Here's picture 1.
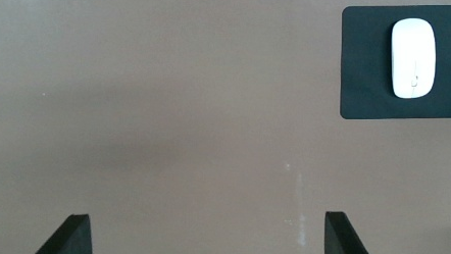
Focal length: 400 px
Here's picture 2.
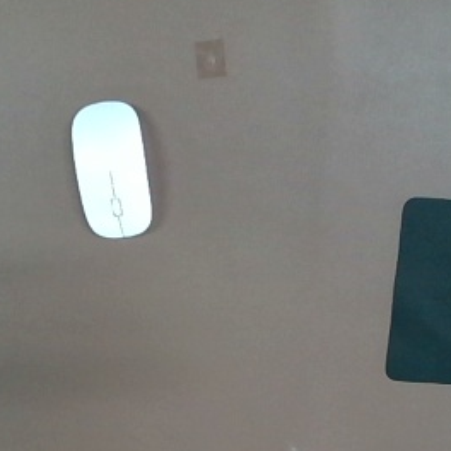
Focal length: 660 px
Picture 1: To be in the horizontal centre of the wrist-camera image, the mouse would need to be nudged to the left.
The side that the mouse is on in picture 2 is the left.
